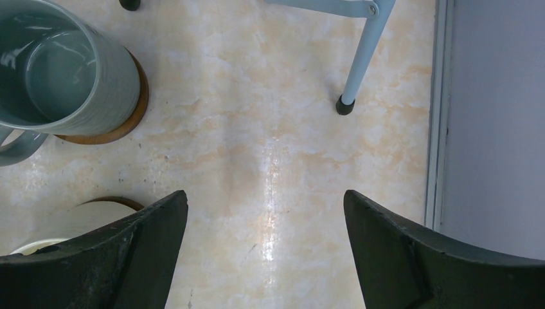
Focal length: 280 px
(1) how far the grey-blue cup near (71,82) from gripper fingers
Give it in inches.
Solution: 9.5 inches.
